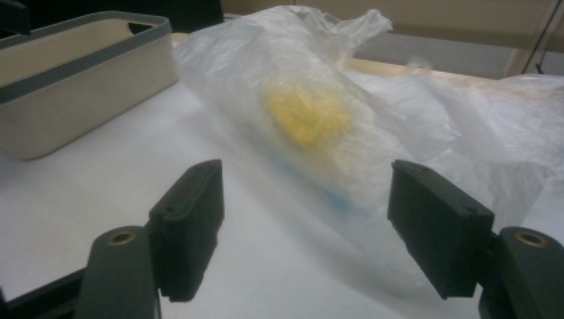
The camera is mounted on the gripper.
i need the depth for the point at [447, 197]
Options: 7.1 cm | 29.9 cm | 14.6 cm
7.1 cm

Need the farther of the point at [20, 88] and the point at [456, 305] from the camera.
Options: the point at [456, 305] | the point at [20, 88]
the point at [20, 88]

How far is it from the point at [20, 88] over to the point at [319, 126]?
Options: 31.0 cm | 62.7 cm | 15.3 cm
31.0 cm

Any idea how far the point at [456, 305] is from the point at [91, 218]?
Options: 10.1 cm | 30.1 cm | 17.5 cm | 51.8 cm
30.1 cm

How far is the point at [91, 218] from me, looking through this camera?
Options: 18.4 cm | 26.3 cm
26.3 cm

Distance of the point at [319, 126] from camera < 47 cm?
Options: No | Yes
Yes

